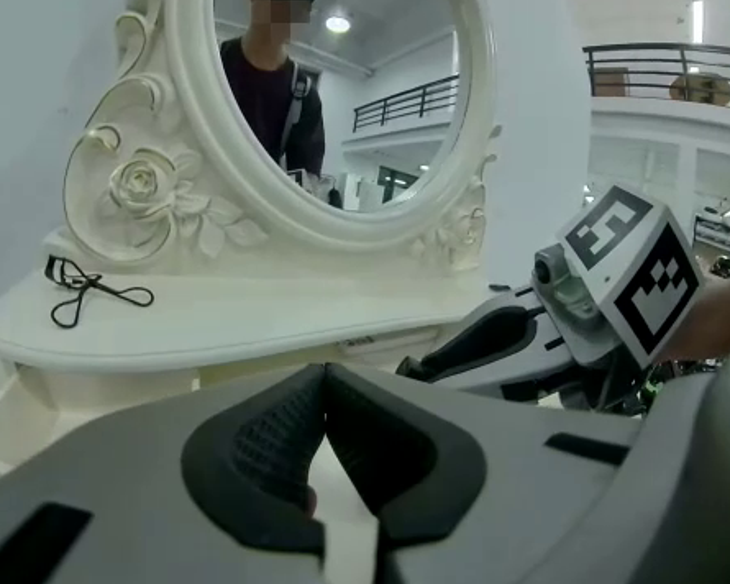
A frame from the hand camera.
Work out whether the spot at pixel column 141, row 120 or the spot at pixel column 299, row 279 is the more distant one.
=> spot at pixel column 299, row 279
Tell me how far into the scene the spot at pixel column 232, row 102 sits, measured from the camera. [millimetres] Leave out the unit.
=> 172
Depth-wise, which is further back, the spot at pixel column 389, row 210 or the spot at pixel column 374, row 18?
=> spot at pixel column 374, row 18
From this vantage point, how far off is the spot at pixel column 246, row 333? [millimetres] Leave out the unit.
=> 182
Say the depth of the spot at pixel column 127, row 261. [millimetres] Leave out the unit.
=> 181
